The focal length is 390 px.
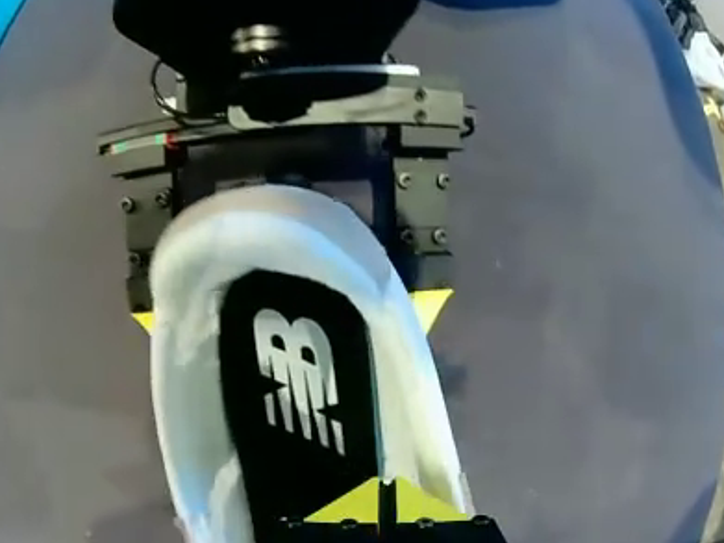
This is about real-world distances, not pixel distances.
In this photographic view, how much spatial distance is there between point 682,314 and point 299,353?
0.263m

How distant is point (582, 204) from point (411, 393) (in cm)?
18.4

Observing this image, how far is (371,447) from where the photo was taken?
143 mm

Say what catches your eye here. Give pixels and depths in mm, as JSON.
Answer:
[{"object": "black logo insole", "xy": [299, 386], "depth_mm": 144}]

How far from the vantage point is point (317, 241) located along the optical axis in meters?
0.074

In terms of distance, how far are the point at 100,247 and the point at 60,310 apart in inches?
1.70

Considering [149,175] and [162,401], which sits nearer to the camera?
[162,401]

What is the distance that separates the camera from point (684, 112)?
0.241 metres

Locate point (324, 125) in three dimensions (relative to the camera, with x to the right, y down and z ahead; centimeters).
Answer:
(-1.2, -4.7, 11.8)

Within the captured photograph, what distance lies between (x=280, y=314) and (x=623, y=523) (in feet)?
0.887

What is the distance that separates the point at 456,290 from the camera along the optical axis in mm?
194

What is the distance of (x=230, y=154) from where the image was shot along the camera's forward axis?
0.625 feet

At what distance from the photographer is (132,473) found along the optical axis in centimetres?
16.3

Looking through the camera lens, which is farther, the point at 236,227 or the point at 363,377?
the point at 363,377

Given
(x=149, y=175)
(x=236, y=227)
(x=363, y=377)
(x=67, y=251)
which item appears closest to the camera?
(x=236, y=227)

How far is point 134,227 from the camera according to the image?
12.4 centimetres

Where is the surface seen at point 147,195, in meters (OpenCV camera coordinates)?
(-0.076, -0.029, 0.124)

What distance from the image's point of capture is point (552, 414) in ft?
0.629
